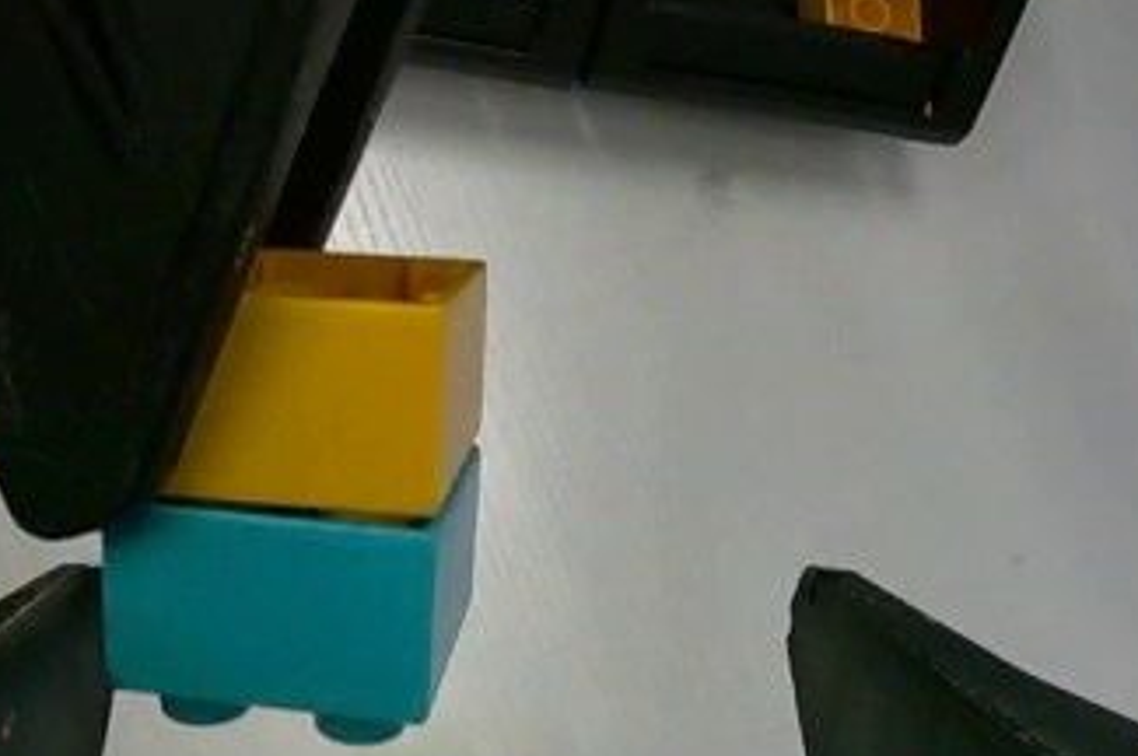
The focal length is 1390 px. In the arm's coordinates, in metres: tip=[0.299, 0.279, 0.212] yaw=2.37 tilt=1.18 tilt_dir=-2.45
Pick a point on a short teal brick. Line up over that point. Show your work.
Short teal brick: pixel (236, 610)
Spot straight below the gripper: (446, 596)
Offset right in the picture ≈ -0.024 m
Offset up in the picture ≈ -0.005 m
Picture right, in the arm's axes = (cos(yaw), sin(yaw)) = (cos(2.37), sin(2.37)) = (-0.717, 0.697)
Picture up, in the arm's axes = (-sin(yaw), cos(yaw)) = (-0.697, -0.717)
Move = offset right × picture right + offset up × picture up = -0.024 × (-0.717, 0.697) + (-0.005) × (-0.697, -0.717) = (0.021, -0.013) m
Goal = tip + move = (0.299, 0.279) + (0.021, -0.013) = (0.320, 0.266) m
Distance to move = √(0.021² + (-0.013)²) = 0.025 m
Already lined up (within 0.02 m)? 0.025 ≥ 0.02, so no
